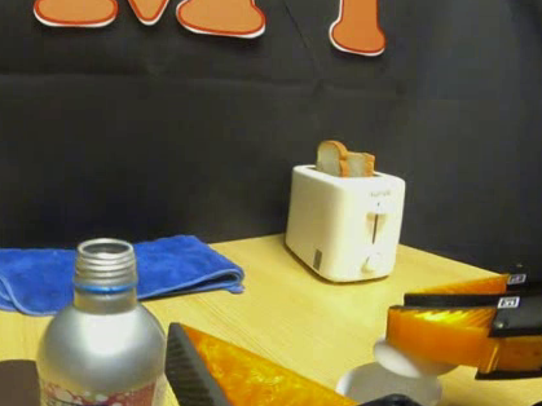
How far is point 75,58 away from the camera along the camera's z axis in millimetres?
468

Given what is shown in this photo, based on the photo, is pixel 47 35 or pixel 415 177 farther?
pixel 415 177

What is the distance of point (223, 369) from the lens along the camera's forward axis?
118mm

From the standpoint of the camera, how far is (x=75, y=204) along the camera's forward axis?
54.8 centimetres

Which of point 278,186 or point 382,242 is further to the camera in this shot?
point 278,186

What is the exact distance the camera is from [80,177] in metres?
0.536

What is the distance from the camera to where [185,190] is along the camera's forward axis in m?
0.644

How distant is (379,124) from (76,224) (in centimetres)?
63.8

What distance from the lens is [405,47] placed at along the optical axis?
84.0 cm

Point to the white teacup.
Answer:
[392,378]

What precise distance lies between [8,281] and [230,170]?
1.293 ft

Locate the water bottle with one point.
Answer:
(100,391)

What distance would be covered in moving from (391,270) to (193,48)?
1.578ft

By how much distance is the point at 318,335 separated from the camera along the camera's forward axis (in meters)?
0.447

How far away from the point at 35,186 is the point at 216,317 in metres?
0.320

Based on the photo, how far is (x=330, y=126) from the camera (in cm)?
77.0

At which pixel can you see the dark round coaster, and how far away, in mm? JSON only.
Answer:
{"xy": [3, 387], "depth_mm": 263}

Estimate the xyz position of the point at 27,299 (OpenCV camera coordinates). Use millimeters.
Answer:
(-261, 133, 398)

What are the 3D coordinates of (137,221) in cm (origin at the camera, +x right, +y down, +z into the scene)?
(-20.6, 3.4, 61.9)

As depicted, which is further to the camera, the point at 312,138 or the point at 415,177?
the point at 415,177
